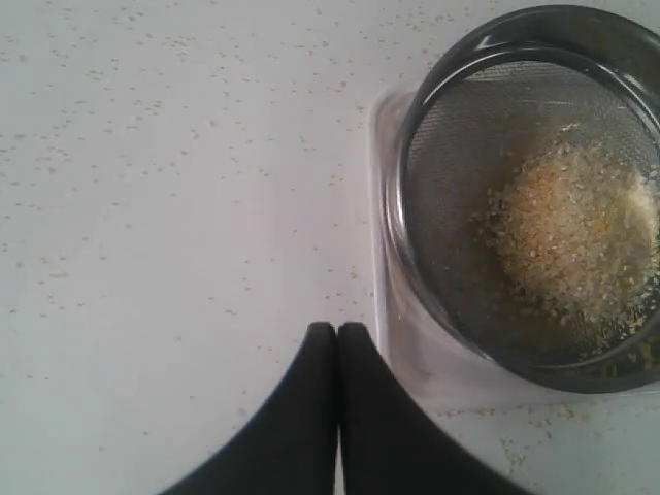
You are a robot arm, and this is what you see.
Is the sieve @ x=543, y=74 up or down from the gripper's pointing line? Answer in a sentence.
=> It's up in the gripper's frame.
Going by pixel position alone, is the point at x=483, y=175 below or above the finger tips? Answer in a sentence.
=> In the camera image, the point at x=483, y=175 is above the finger tips.
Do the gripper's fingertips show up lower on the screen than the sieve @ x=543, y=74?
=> Yes.
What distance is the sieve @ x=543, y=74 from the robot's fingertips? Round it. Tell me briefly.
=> Roughly 28 centimetres.
